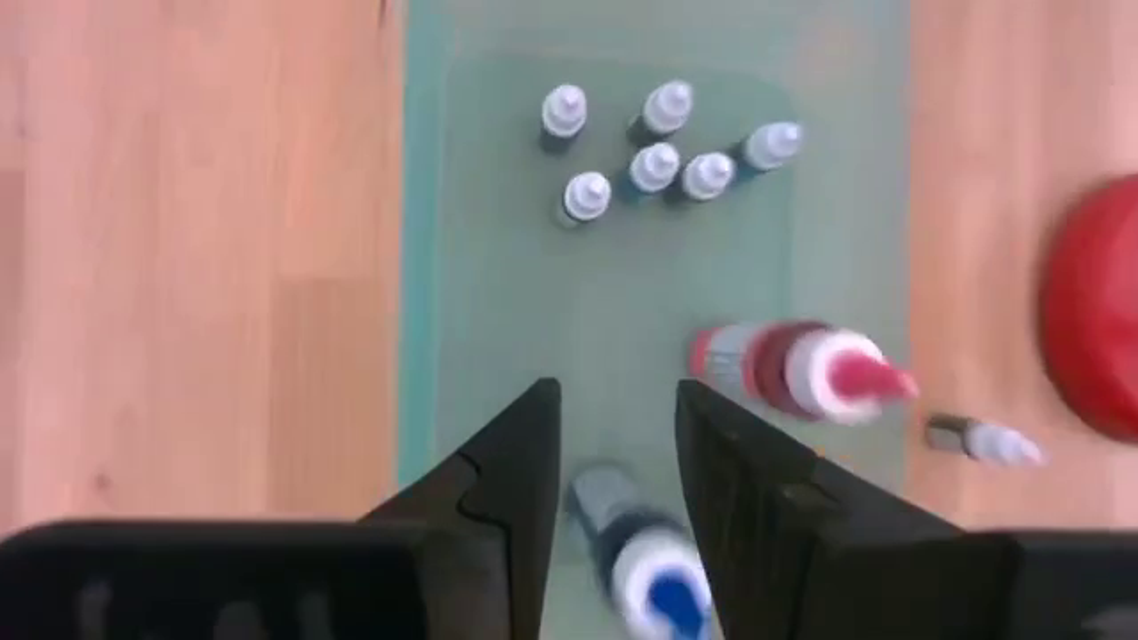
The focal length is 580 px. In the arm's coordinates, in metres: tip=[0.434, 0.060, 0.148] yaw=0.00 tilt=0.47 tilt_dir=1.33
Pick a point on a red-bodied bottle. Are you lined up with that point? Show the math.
Red-bodied bottle: at (781, 370)
Going straight down, the gripper lands at: (549, 392)
Error right in the picture ≈ 0.074 m
Error up in the picture ≈ 0.010 m
Picture right, in the arm's axes = (cos(yaw), sin(yaw)) = (cos(0.00), sin(0.00)) = (1.000, 0.000)
Picture up, in the arm's axes = (-sin(yaw), cos(yaw)) = (0.000, 1.000)
Move = error right × picture right + error up × picture up = 0.074 × (1.000, 0.000) + 0.010 × (0.000, 1.000) = (0.074, 0.010) m
New position = tip + move = (0.434, 0.060) + (0.074, 0.010) = (0.508, 0.070) m
Length of the move = √(0.074² + 0.010²) = 0.075 m
Lined up (within 0.02 m)? 0.075 ≥ 0.02, so no
